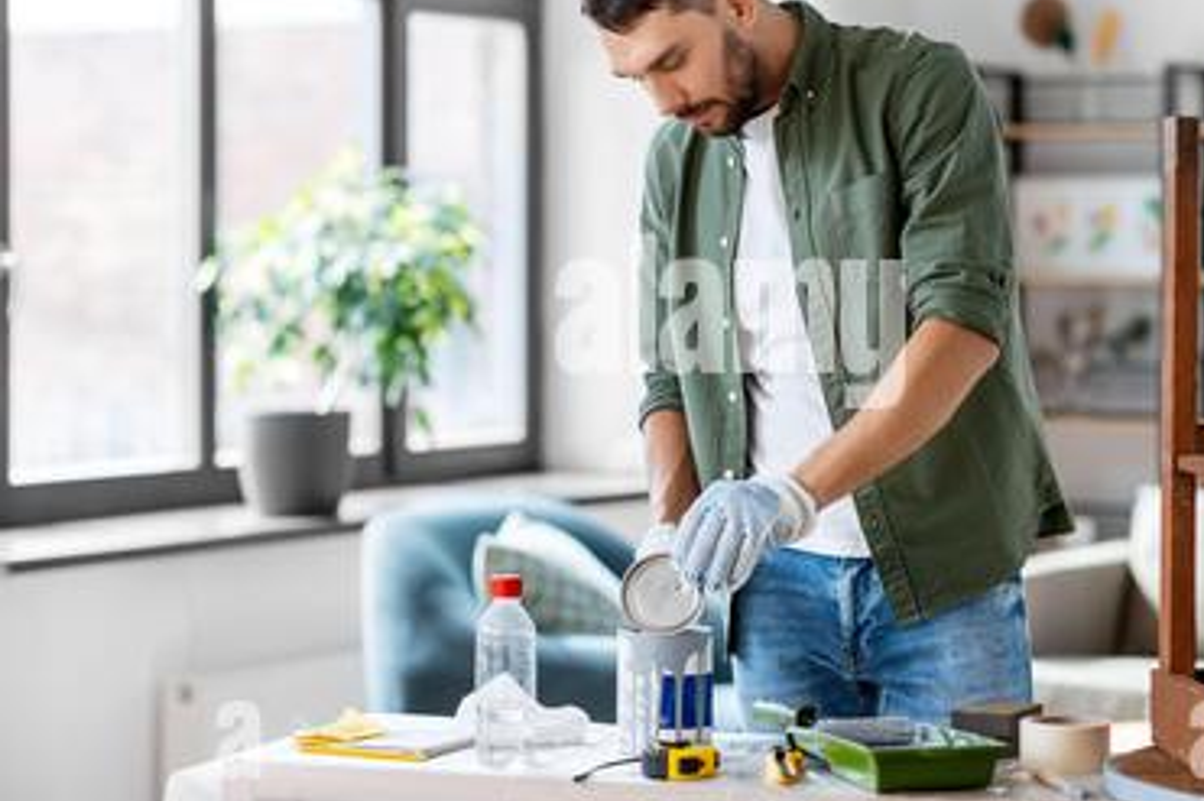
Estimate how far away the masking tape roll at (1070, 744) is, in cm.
218.9
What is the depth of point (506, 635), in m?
2.43
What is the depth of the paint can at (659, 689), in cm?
223.0
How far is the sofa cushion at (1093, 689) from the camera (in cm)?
446.9
